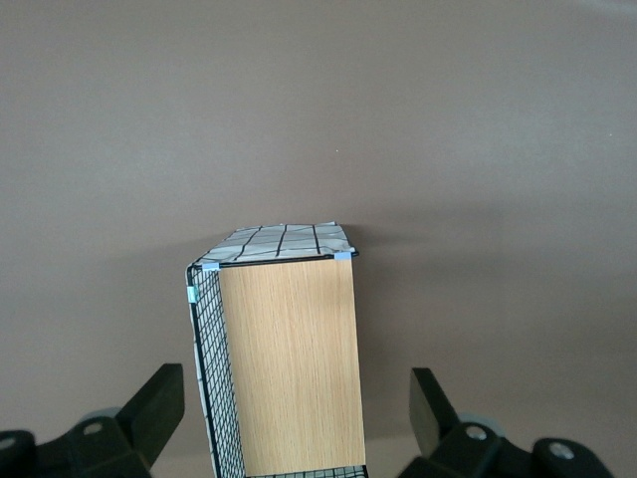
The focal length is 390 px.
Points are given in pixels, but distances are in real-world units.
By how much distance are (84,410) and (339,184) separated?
0.545 meters

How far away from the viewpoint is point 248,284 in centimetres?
37.5

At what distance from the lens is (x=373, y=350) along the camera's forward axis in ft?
1.911

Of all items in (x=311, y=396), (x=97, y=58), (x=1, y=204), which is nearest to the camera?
(x=311, y=396)

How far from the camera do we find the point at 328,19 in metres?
0.508

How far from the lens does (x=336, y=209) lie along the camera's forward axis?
0.549 metres

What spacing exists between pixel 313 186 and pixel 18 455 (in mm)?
473

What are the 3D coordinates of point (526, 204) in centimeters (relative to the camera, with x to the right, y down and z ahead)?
(29.4, -5.7, 55.2)

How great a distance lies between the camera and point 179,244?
548mm

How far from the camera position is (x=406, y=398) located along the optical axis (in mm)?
641

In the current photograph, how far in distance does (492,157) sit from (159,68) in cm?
47.1

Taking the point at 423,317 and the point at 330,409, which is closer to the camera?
the point at 330,409

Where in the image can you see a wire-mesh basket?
(214,397)

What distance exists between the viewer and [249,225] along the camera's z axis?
0.557 meters

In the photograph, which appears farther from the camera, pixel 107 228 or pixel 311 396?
pixel 107 228

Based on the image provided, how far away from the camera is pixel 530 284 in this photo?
0.571 m

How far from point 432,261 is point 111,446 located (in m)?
0.515

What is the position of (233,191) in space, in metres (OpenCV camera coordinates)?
(-0.123, -0.073, 0.539)
